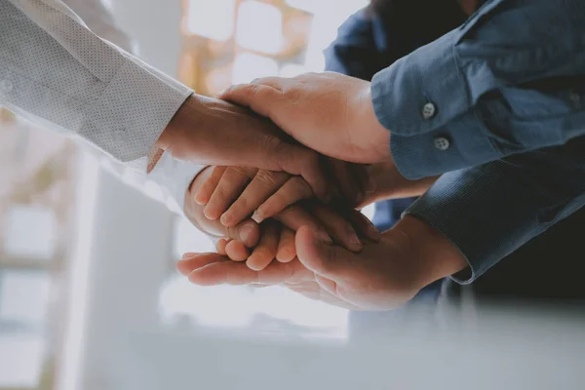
At what distance from the camera does the sleeve cuff @ (436, 124) appear? A rough figure will do.
around 25 inches
Give me the depth of pixel (283, 220). A rough figure will do.
around 32 inches
Please report the distance between the lens and pixel (473, 218). A rough figure will do.
around 30 inches
Pixel (97, 95) — depth? A rough figure will do.
around 29 inches
Work out how far pixel (450, 253) is from the camera's viewpoint. A rough figure will do.
around 30 inches
From the sleeve cuff @ (436, 124), how far is pixel (283, 220)? A rough figure will do.
around 9 inches
